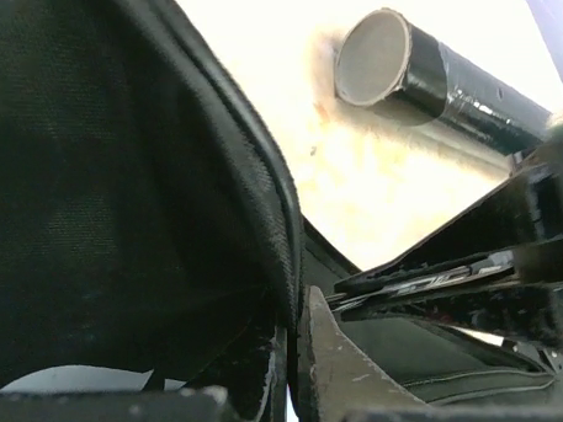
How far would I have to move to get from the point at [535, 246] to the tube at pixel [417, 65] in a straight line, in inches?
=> It's about 8.6 in.
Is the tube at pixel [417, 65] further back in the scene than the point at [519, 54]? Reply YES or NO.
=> NO
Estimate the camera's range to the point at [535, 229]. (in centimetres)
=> That's 14.6 cm.
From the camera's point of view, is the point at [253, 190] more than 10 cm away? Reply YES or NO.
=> YES
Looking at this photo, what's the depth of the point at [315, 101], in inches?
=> Estimated at 14.7 in.
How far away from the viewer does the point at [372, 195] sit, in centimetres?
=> I'd estimate 39.5 cm.
